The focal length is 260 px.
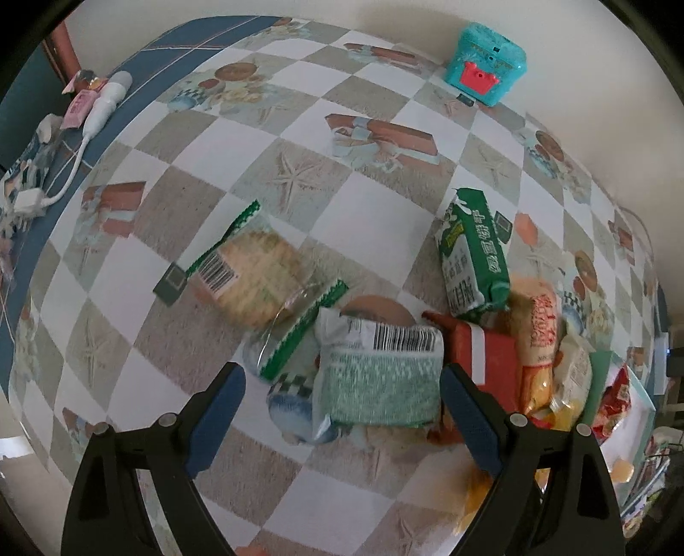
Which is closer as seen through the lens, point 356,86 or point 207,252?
point 207,252

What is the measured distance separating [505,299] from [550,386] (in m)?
0.076

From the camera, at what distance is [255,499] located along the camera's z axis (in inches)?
4.70

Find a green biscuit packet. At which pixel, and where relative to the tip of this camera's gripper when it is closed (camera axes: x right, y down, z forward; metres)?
(475, 252), offset (0.069, -0.056, -0.008)

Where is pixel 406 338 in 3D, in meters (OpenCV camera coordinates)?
(0.032, 0.022, 0.125)

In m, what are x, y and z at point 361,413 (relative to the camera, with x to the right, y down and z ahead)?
(0.010, 0.056, 0.116)

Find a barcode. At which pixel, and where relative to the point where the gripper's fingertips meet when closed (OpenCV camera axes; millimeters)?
[404, 338], offset (31, -13, -6)

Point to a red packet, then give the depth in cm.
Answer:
(491, 359), 12.1 cm

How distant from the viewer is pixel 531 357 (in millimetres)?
120

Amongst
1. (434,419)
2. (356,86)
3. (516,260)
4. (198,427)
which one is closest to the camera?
(198,427)

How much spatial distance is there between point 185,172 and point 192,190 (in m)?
0.021

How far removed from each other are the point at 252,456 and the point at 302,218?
0.489 ft

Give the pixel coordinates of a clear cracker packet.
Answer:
(260, 273)

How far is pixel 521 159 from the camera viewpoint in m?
0.202

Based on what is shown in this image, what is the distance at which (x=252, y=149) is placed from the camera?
167 mm

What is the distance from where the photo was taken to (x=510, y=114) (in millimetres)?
222

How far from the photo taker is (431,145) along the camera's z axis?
18.6 centimetres

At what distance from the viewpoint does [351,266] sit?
0.157m

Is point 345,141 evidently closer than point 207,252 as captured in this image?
No

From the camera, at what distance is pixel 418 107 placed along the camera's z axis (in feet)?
0.647

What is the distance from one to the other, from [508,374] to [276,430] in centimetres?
13.4
